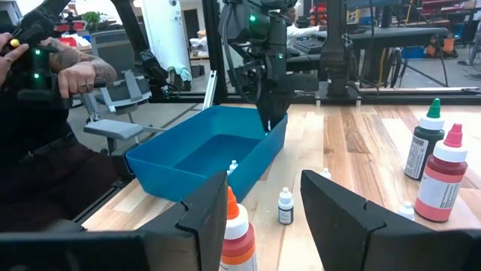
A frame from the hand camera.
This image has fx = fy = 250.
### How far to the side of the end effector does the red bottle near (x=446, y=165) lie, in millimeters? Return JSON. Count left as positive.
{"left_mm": -214}

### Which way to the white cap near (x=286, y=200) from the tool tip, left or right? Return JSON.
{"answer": "right"}

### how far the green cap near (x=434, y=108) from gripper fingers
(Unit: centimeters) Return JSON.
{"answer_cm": 34.0}

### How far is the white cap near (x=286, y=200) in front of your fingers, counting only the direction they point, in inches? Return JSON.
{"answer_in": 6.2}

